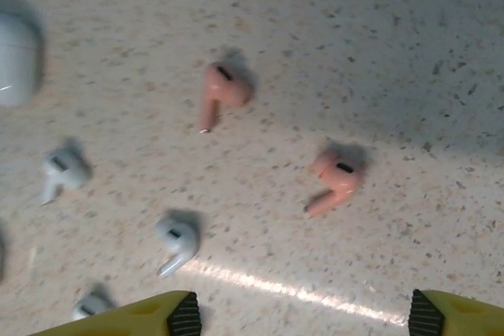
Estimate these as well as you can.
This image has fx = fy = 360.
After rotating the image 180 degrees, would the pink earbud at (226, 86) be shown higher than the white earbud at (178, 234)?
(A) yes (B) no
(B)
If the picture were mirrored top-to-bottom, would the pink earbud at (226, 86) then sit nearer the top edge than the white earbud at (178, 234)?
(A) no (B) yes
(A)
